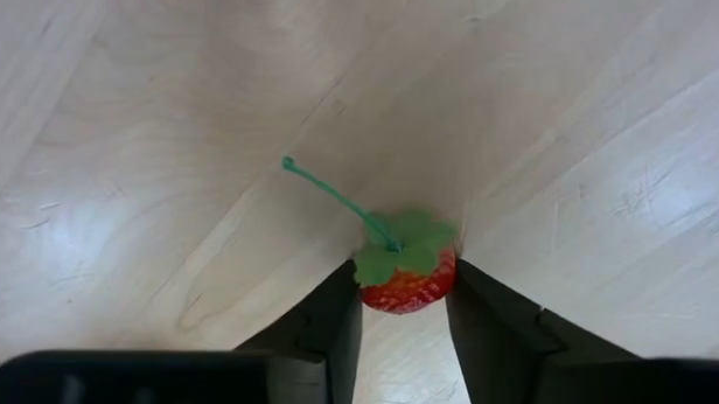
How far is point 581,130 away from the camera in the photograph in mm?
93

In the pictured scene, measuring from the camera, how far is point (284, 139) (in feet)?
0.309

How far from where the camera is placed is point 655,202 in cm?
10.1

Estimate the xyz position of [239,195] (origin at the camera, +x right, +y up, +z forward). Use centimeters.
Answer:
(-3.2, 0.2, 10.0)

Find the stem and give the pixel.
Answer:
[333,194]

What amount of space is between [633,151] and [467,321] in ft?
0.201

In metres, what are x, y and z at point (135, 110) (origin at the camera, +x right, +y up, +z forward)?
(-0.054, 0.022, 0.091)

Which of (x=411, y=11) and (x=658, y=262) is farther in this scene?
(x=658, y=262)

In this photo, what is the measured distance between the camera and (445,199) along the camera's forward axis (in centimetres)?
10.1

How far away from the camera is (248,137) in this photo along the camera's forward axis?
0.308 feet

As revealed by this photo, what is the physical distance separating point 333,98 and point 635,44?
0.229 ft

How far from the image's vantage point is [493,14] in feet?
0.272

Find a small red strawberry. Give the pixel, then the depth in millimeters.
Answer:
(409, 284), 95 millimeters

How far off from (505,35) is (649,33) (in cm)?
3.2

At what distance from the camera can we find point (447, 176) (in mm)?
98

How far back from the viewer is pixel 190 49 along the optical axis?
0.086 m

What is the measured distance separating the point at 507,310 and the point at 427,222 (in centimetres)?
3.4
